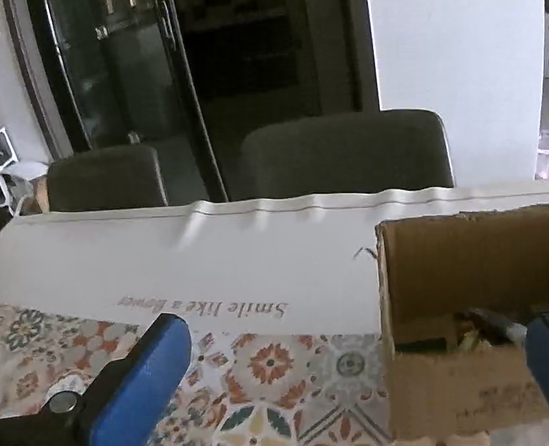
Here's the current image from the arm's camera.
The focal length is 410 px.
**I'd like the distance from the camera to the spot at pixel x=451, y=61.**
It's about 117.3 cm away.

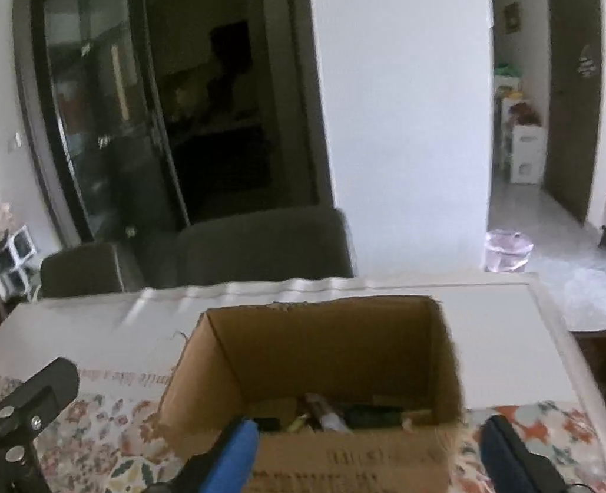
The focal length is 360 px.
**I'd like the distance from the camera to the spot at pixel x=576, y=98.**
It's about 212.5 cm away.

